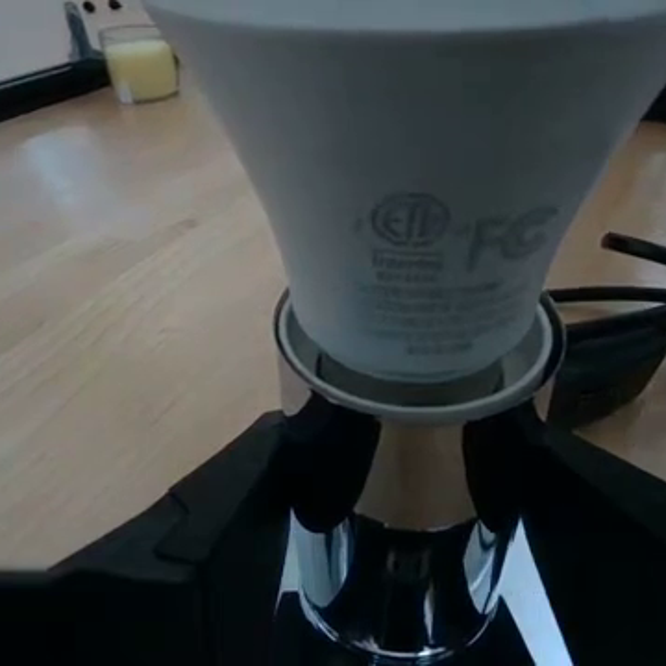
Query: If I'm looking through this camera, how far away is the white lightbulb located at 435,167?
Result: The white lightbulb located at 435,167 sits 5.1 cm from the camera.
